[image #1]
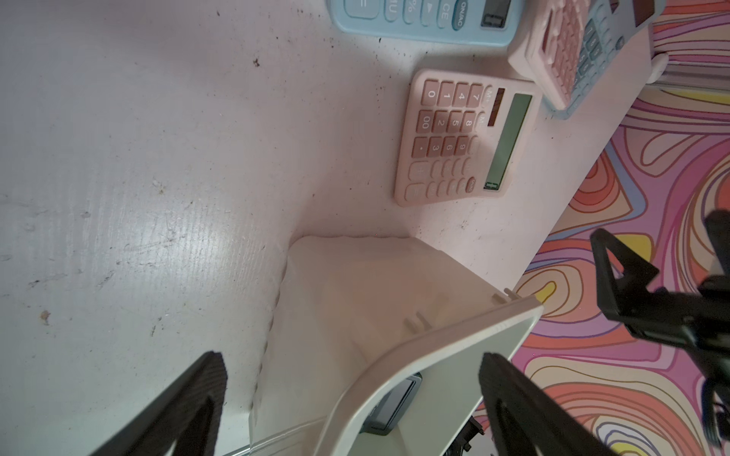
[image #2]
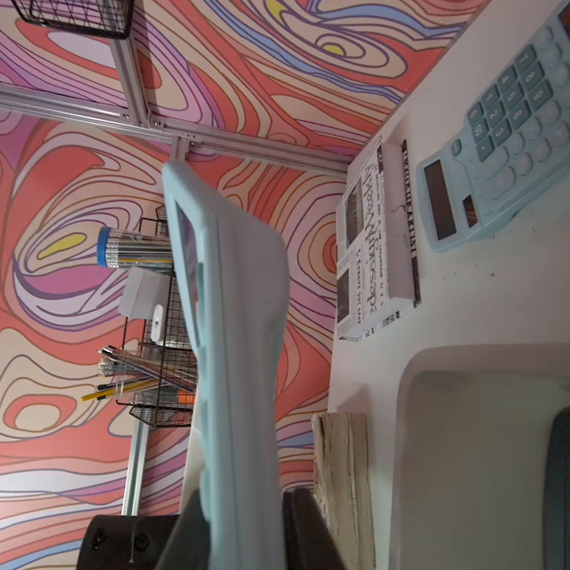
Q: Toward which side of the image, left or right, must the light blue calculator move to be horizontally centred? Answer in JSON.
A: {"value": "left"}
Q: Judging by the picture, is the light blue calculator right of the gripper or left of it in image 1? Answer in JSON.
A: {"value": "right"}
